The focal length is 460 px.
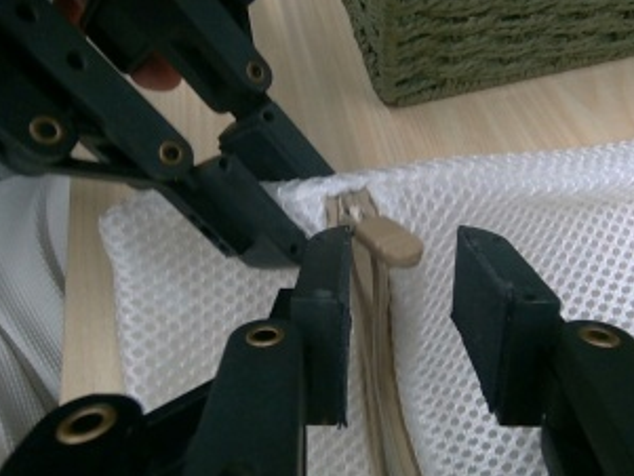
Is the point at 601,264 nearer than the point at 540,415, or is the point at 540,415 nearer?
the point at 540,415

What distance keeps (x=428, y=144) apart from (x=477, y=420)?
123mm

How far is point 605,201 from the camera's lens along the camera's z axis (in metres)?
0.16

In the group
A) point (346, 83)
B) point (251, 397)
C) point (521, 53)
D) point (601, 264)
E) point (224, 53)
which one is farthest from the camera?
point (346, 83)

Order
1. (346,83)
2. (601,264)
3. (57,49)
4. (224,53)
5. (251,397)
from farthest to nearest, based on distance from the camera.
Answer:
(346,83) → (601,264) → (224,53) → (57,49) → (251,397)

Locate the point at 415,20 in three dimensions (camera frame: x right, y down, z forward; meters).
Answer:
(0.037, -0.080, 0.165)

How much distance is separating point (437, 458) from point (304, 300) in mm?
72

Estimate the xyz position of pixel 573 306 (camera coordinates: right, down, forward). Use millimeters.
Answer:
(87, 23, 146)

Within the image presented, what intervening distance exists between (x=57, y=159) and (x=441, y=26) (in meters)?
0.14

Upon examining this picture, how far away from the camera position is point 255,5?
0.825ft

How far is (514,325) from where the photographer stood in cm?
6.5

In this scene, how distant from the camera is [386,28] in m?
0.17

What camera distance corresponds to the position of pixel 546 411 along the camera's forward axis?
0.07 metres

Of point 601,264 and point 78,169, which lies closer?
point 78,169

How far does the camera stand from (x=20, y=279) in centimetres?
28.0

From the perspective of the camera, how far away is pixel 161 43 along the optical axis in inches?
4.67

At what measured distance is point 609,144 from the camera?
0.609 feet

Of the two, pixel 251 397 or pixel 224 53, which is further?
pixel 224 53

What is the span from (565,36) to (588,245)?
96 millimetres

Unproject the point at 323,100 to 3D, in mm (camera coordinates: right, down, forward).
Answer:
(3, -65, 216)

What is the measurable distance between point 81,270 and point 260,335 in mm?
157

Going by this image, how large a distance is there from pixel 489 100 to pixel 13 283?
0.912ft

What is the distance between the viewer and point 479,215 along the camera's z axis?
12.6 cm
